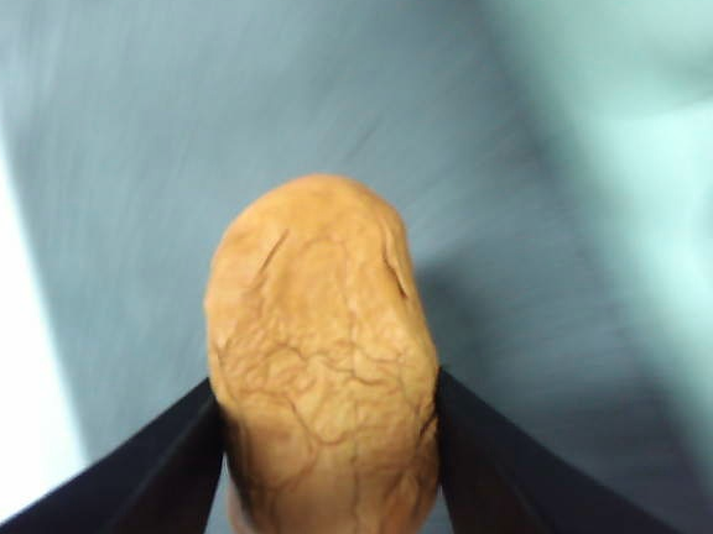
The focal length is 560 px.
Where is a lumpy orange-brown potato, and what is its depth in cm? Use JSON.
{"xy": [323, 364], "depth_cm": 10.3}
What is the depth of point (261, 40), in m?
0.239
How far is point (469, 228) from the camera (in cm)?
22.0
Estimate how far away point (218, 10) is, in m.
0.242
